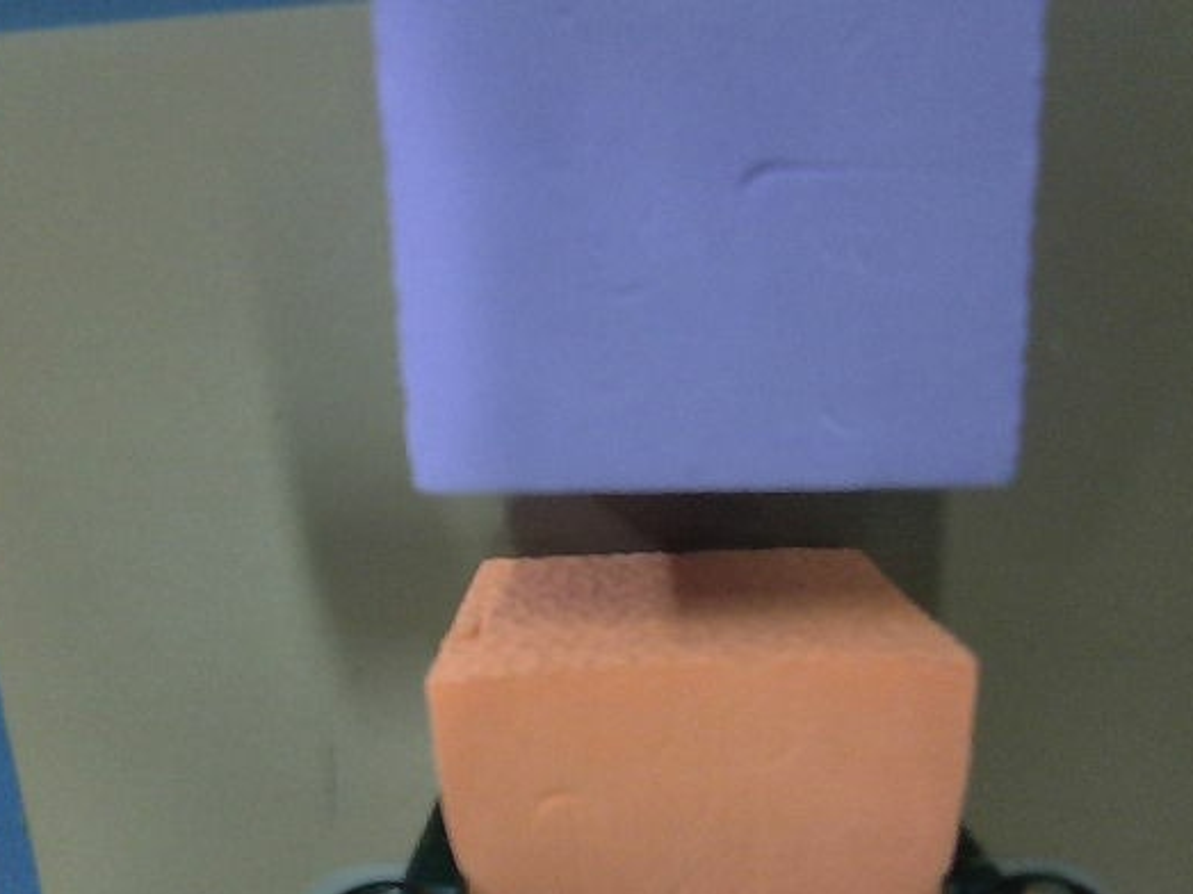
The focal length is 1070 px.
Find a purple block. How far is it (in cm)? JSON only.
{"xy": [710, 240], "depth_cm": 9.8}
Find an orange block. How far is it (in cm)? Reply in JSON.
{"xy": [705, 799], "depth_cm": 11.1}
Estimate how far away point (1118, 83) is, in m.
0.153
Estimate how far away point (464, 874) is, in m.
0.116
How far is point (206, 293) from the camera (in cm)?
16.2
